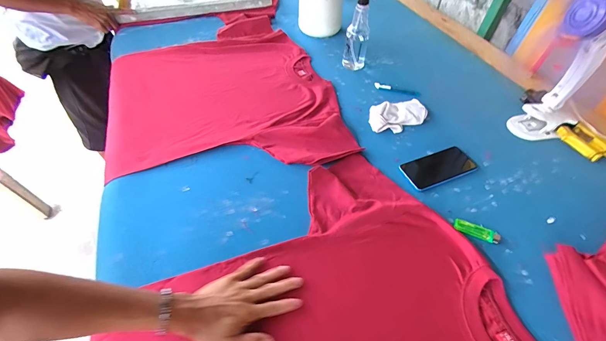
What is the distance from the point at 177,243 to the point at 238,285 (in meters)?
0.15

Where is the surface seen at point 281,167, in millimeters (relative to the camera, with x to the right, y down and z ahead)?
(-48, -6, 635)

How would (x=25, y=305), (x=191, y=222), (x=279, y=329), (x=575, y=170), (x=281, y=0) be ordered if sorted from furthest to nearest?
(x=281, y=0)
(x=575, y=170)
(x=191, y=222)
(x=279, y=329)
(x=25, y=305)

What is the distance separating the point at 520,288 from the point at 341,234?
1.005 ft

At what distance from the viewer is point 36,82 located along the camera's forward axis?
2.07 m

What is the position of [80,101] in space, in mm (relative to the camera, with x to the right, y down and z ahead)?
(-858, -268, 1117)

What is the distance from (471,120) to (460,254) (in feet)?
1.36

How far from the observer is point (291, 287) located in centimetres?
47.1

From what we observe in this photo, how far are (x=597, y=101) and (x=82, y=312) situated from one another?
49.29 inches

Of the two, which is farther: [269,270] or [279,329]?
[269,270]

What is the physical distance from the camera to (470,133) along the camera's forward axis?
72.2cm

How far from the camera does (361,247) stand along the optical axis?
52.5 cm

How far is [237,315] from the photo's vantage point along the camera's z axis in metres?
0.43

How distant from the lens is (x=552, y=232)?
1.828 feet

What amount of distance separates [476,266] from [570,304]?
0.442 feet

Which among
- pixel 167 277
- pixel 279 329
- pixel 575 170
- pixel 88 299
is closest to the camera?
pixel 88 299

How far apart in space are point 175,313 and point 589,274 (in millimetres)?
634

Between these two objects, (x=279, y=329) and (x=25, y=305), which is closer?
(x=25, y=305)

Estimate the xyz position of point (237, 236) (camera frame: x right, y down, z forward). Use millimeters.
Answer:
(-122, 122, 534)

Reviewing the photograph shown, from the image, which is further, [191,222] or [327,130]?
[327,130]

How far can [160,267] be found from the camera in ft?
1.61

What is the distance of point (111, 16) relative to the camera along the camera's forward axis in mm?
981

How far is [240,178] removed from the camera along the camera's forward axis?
616mm
